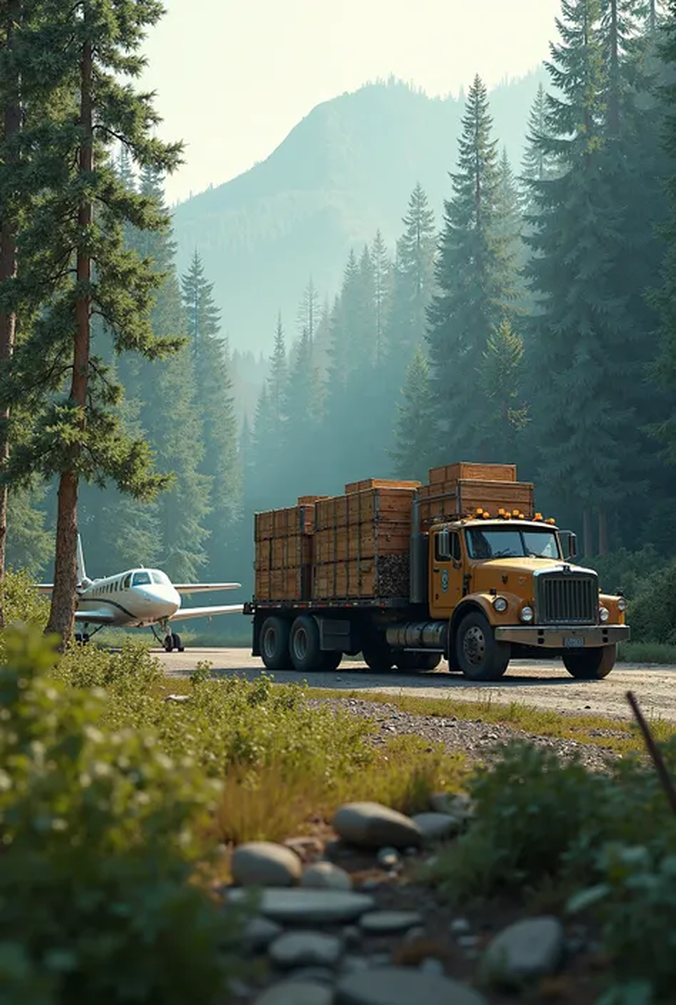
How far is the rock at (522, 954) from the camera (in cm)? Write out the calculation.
Opposite edges: (481, 962), (563, 937)
True span ≈ 29.0 cm
Span in pixels = sqrt((563 - 481)^2 + (962 - 937)^2) = 86 px
Focal length ≈ 1140 px
Distance from the camera = focal length * true span / span in pixels = 1140 * 29.0 / 86 = 384.4 cm
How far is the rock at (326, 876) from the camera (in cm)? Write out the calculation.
Opposite edges: (300, 877), (352, 881)
True span ≈ 22.7 cm
Span in pixels = sqrt((352 - 300)^2 + (881 - 877)^2) = 52 px
Distance from the camera = focal length * true span / span in pixels = 1140 * 22.7 / 52 = 497.7 cm
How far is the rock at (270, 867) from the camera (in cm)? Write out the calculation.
Opposite edges: (230, 864), (301, 864)
True span ≈ 30.8 cm
Span in pixels = 301 - 230 = 71 px
Distance from the camera = focal length * true span / span in pixels = 1140 * 30.8 / 71 = 494.5 cm
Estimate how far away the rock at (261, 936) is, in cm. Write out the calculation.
Opposite edges: (244, 948), (272, 921)
True span ≈ 14.3 cm
Span in pixels = sqrt((272 - 244)^2 + (948 - 921)^2) = 39 px
Distance from the camera = focal length * true span / span in pixels = 1140 * 14.3 / 39 = 418.0 cm
